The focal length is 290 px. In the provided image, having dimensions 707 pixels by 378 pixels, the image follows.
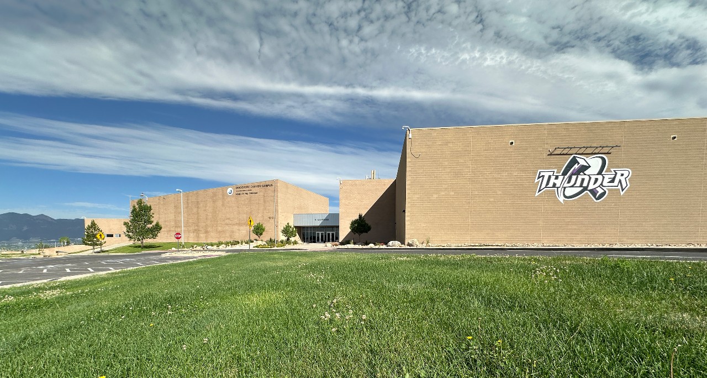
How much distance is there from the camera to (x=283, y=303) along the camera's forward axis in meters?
4.88

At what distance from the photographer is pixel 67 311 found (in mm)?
5789

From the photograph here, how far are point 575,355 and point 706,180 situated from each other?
32869 mm

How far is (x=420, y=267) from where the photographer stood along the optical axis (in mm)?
8344

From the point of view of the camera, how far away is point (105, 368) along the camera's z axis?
2.98 m

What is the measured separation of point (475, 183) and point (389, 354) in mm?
25341

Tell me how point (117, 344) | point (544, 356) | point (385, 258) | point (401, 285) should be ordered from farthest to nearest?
point (385, 258) > point (401, 285) > point (117, 344) > point (544, 356)

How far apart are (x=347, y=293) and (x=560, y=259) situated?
279 inches

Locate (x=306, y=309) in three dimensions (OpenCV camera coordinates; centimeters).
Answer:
(-71, 183, 439)

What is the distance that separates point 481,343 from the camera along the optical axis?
284 centimetres

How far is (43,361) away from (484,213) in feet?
88.2

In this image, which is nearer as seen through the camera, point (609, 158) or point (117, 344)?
point (117, 344)

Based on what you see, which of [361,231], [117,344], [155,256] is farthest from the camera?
[361,231]

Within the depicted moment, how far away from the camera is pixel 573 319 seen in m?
3.24

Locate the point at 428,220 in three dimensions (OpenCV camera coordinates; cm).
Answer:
(692, 294, 2680)

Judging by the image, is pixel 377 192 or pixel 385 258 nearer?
pixel 385 258

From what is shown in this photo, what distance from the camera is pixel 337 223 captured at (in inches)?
2003

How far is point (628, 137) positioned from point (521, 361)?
100 feet

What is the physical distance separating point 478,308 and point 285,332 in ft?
8.29

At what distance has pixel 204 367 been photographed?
2.82m

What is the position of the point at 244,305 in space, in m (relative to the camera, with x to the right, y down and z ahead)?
(-1.86, 1.99, 4.97)

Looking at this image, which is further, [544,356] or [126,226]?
[126,226]

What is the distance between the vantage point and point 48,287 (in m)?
10.4
